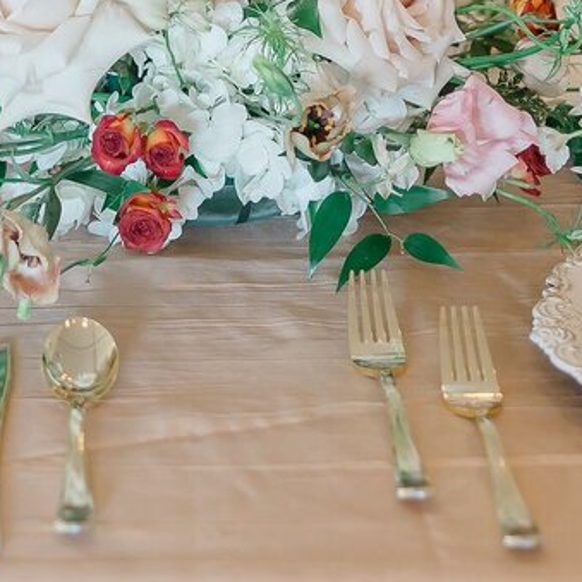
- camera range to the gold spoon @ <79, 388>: 132.0 cm
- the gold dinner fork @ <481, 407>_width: 2.4 cm
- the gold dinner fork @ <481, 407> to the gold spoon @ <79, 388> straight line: 19.2 cm
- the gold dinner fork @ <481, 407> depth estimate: 130.5 cm
